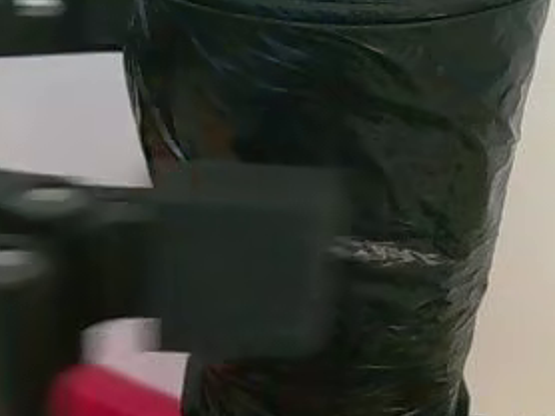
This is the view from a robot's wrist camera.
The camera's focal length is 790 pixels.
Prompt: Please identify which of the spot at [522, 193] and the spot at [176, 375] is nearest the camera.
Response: the spot at [522, 193]

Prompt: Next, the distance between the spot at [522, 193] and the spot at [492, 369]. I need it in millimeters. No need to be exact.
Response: 70 mm

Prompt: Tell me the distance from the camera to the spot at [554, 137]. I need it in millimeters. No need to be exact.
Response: 219 mm

